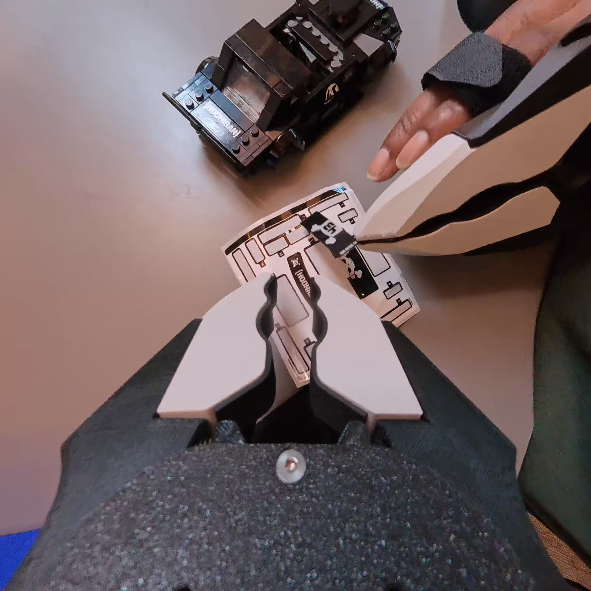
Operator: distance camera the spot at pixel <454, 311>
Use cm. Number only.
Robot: 18
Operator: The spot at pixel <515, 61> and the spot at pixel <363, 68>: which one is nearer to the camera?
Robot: spot at pixel <515, 61>
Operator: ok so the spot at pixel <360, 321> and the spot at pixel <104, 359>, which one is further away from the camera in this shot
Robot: spot at pixel <104, 359>
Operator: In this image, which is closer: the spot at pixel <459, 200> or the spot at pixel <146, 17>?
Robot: spot at pixel <459, 200>
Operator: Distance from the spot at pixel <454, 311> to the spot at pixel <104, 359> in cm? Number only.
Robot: 24
